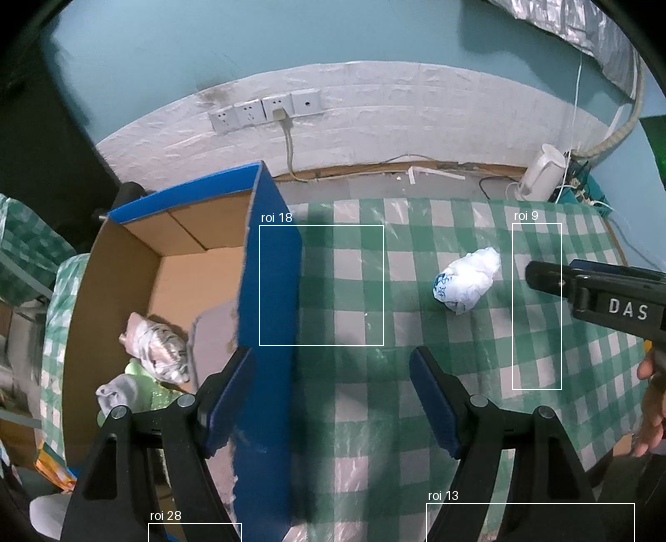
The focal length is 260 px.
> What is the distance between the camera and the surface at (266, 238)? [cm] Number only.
17.1
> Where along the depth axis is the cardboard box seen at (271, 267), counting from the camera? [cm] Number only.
17.6
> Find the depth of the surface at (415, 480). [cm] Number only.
17.2
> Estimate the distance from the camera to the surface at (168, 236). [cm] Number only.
26.0
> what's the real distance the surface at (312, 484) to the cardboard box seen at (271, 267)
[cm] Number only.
18.9
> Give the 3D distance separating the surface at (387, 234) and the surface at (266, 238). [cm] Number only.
15.8
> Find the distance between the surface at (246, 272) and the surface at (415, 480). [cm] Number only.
22.9
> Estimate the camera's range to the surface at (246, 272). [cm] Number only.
13.8
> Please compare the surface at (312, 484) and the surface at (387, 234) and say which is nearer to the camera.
surface at (312, 484)
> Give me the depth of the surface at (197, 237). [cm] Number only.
26.6
